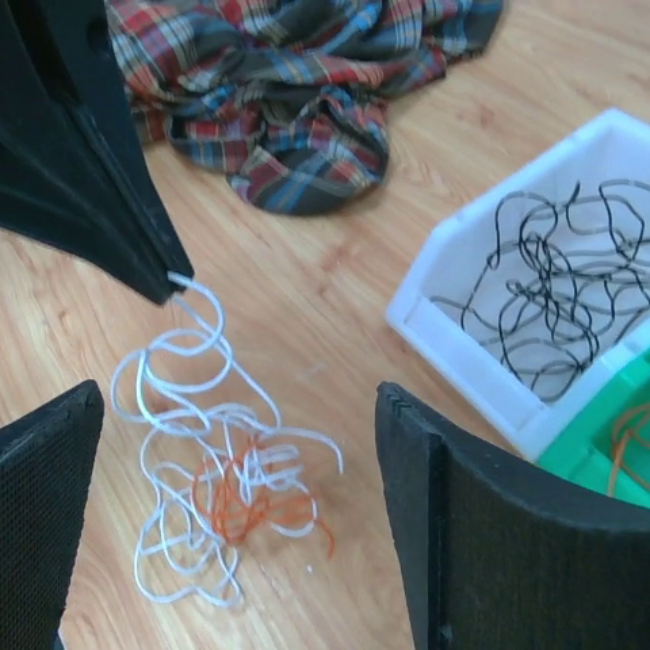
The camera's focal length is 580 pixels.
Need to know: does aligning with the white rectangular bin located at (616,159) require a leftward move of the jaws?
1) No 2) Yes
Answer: 1
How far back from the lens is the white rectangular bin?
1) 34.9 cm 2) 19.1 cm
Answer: 1
